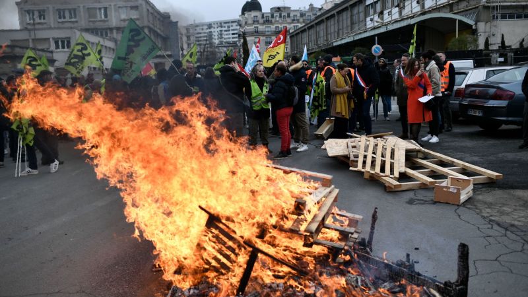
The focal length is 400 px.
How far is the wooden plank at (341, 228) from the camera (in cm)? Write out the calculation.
Edge pixels: (323, 225), (355, 231)
True size ~ 30.4 cm
Size in the image = sqrt((355 - 323)**2 + (231 - 225)**2) = 33 px
Depth = focal length * true size / size in the image = 400 * 30.4 / 33 = 368.5 cm
